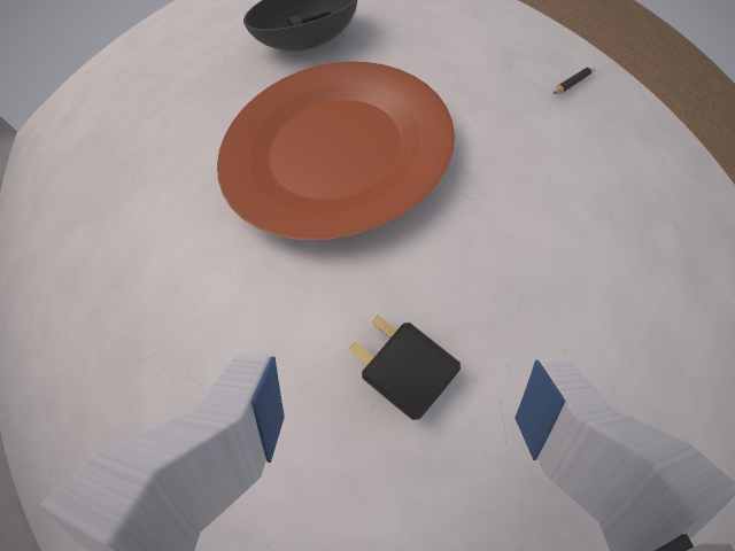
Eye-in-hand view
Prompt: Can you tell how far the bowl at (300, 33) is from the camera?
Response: Close to 28.1 cm.

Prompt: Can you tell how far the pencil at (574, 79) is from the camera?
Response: Close to 27.2 cm.

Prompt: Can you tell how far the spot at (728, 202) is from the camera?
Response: Close to 21.7 cm.

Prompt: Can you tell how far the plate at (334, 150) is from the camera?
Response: Close to 26.6 cm.

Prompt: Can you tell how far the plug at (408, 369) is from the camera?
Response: Close to 18.6 cm.

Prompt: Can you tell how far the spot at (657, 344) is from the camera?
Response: Close to 18.8 cm.

